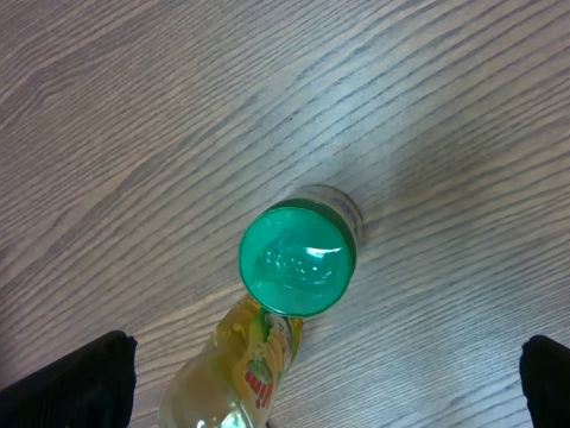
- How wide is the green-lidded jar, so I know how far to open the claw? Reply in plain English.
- Something like 0.063 m.
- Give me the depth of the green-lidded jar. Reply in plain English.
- Around 0.210 m.
